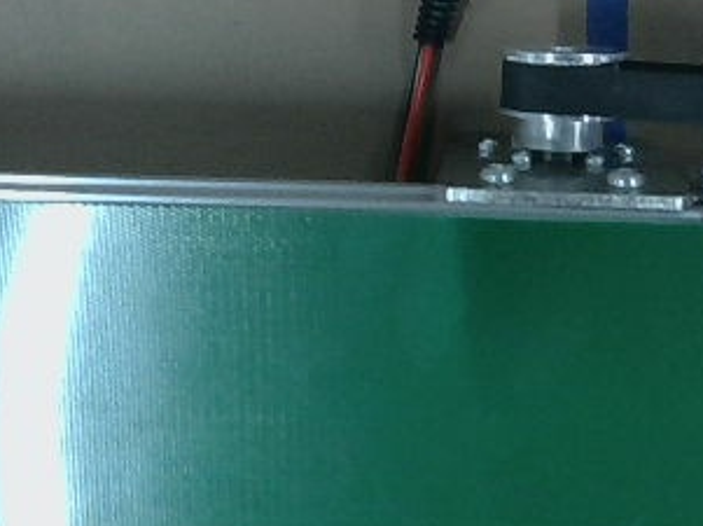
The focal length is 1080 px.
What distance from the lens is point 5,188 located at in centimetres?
21.7

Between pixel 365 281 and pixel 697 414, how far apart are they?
0.232ft

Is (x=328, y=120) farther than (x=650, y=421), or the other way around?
(x=328, y=120)

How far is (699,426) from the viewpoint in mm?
212

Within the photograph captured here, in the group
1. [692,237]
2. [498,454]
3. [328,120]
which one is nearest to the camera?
[692,237]

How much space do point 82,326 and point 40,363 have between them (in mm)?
12

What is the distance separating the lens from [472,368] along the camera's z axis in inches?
8.42

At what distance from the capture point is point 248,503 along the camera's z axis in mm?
228

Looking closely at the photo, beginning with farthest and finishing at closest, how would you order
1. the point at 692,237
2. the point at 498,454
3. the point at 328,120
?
the point at 328,120
the point at 498,454
the point at 692,237

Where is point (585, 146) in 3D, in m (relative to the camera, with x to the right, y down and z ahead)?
(0.050, -0.025, 0.226)

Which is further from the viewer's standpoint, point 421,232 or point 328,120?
point 328,120

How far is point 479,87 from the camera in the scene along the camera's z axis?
264 mm

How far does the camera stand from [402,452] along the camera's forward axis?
22.1 cm

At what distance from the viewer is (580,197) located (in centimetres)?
20.3

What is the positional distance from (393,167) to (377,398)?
74mm

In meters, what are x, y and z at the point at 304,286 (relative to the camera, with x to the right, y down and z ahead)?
(-0.009, 0.004, 0.213)

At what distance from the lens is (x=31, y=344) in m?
0.22

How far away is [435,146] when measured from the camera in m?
0.27

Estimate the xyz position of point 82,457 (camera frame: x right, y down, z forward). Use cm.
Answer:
(-5.4, 3.9, 22.8)

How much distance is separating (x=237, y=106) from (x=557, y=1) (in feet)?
0.28

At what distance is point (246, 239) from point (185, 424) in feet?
0.14

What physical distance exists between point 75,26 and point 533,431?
15.1 cm

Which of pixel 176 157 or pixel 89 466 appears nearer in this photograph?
pixel 89 466
